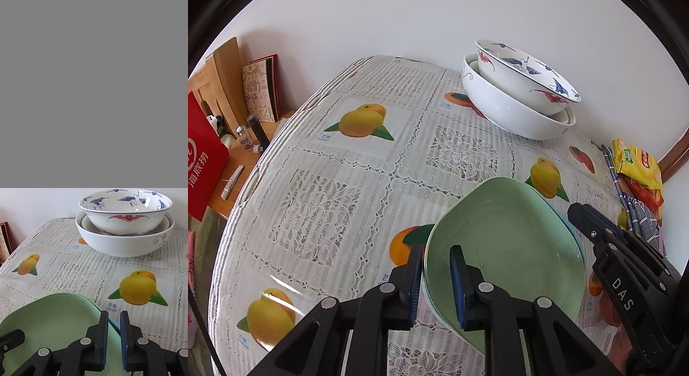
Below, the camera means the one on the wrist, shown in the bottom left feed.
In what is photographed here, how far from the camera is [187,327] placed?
0.485 ft

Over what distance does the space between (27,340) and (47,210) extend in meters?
0.444

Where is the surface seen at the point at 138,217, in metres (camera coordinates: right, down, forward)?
(0.062, -0.094, 0.174)

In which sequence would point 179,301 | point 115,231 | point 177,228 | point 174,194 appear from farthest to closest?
1. point 177,228
2. point 174,194
3. point 115,231
4. point 179,301

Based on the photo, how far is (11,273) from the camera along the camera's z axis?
0.286 meters

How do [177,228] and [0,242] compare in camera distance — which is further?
[0,242]

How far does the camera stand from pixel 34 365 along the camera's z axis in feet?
0.184

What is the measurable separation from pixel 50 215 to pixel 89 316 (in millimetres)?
432

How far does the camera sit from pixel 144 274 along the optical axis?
0.208 meters

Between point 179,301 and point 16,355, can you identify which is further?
point 179,301

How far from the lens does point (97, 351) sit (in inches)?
2.79

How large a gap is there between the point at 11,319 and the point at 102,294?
138 mm

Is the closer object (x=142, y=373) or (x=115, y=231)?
(x=142, y=373)

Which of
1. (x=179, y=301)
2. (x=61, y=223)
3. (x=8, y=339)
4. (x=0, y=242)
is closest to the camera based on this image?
(x=8, y=339)

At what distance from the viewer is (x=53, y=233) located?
367 millimetres

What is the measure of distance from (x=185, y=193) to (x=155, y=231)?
18.1cm

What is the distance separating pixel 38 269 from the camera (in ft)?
0.900

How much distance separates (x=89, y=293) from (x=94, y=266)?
63mm

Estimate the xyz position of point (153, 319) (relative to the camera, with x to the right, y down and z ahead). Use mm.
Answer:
(80, 51, 169)

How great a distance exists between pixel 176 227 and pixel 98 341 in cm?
37.5

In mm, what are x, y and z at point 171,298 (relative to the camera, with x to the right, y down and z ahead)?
(116, 26, 180)

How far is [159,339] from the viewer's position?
0.148 metres

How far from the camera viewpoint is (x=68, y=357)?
63mm
